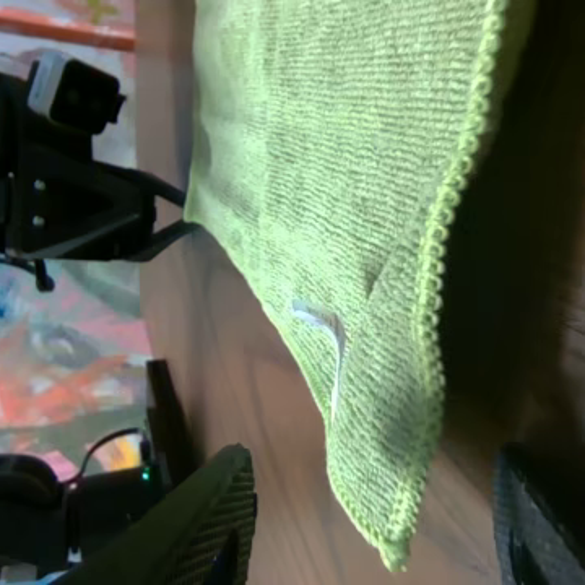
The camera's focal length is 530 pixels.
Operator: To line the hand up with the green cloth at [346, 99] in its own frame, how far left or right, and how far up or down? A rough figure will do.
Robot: left: 1 cm and up: 6 cm
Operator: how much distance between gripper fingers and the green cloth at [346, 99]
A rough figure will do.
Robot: 10 cm
